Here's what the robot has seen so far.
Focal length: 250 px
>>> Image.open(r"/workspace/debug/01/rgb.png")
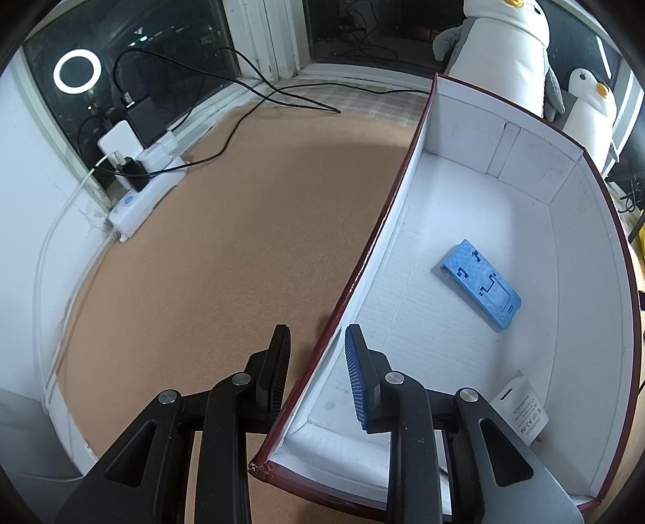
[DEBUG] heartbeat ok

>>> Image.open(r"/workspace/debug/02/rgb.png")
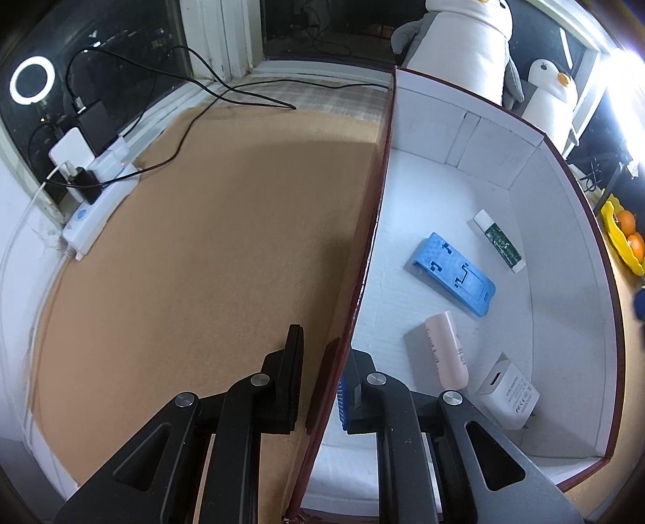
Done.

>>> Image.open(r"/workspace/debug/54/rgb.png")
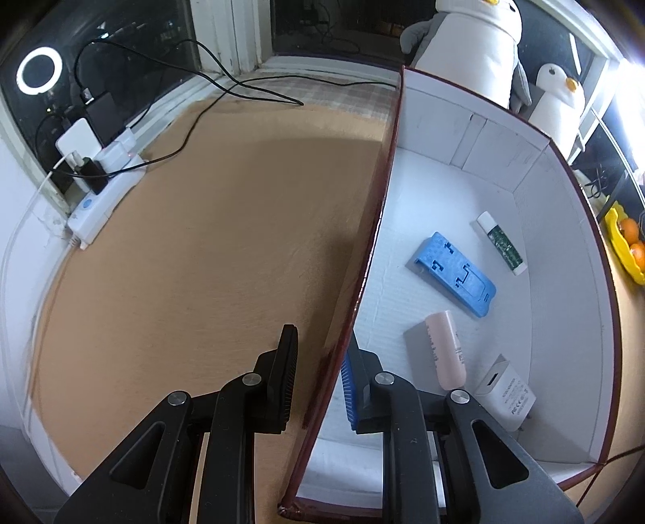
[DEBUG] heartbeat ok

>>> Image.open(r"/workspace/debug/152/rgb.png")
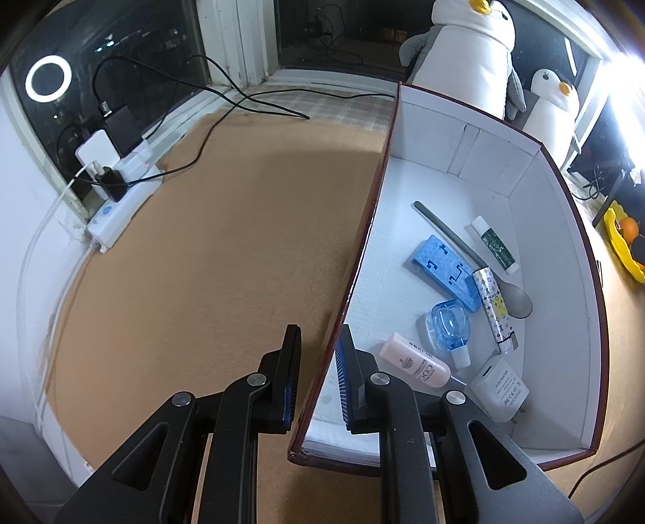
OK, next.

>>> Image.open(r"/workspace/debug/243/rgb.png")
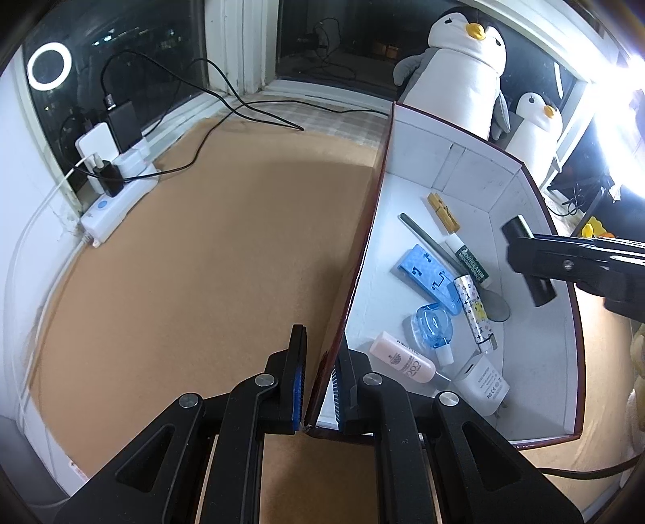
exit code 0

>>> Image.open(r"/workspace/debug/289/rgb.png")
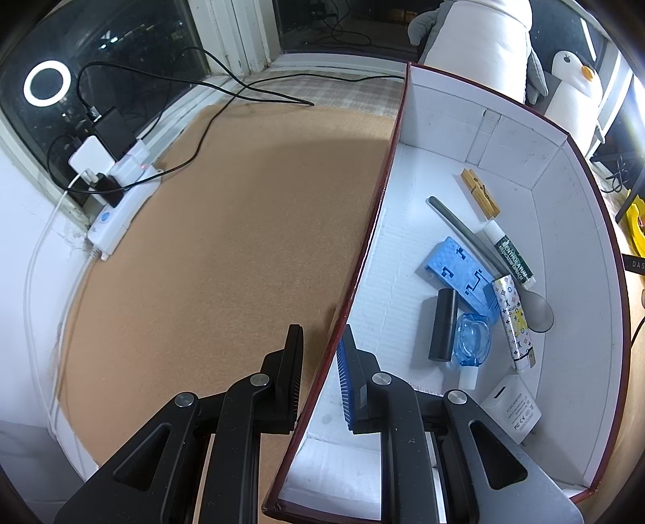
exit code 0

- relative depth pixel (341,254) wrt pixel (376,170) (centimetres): -3.6
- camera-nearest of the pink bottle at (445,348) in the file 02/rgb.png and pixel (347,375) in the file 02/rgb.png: pixel (347,375) in the file 02/rgb.png
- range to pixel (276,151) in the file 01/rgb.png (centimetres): 27.4
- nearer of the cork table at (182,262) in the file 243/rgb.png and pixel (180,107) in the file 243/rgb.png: cork table at (182,262) in the file 243/rgb.png
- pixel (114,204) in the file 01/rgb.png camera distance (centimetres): 24.3
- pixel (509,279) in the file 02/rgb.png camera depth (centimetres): 18.2
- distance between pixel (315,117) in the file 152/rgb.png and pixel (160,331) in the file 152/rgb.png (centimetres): 35.4
